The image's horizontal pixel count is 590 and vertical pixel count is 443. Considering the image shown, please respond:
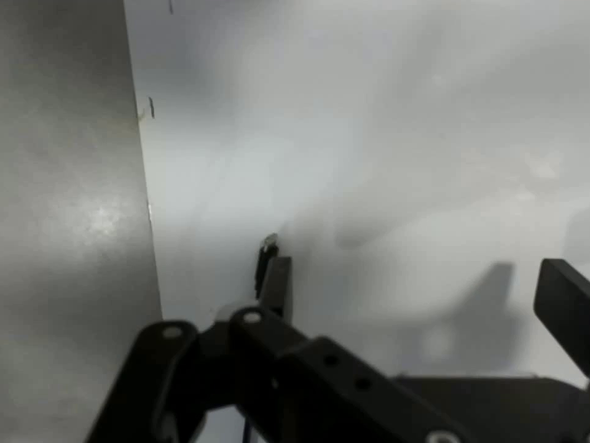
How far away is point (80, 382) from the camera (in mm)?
242

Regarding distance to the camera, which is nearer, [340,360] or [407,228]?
[340,360]

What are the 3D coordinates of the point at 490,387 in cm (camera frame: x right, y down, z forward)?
(4.0, 3.4, 8.9)

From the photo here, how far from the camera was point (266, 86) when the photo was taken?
6.56 inches

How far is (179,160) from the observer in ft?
0.598

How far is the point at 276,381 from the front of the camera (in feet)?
0.320

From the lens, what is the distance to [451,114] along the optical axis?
15.9cm

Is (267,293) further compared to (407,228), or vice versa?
(407,228)

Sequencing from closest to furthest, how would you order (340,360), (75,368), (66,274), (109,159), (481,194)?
(340,360), (481,194), (109,159), (66,274), (75,368)

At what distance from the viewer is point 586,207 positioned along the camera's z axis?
6.39 inches

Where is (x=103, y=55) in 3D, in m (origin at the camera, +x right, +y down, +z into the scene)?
(-0.071, -0.062, 0.176)

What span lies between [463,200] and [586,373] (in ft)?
0.235

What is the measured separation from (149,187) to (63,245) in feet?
0.181

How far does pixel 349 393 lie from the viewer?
0.267 ft

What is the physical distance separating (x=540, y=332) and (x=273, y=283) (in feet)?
0.405

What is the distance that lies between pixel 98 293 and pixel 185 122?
96 mm

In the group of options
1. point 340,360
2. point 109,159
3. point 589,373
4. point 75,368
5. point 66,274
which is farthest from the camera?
point 75,368

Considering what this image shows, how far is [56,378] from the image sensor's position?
243 mm

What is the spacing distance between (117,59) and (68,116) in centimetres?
3.3

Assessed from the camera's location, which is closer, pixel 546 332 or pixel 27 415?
pixel 546 332

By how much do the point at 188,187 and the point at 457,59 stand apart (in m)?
0.113

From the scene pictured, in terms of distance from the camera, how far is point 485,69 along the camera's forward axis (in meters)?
0.152

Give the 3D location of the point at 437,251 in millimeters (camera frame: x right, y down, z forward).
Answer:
(58, 12, 178)
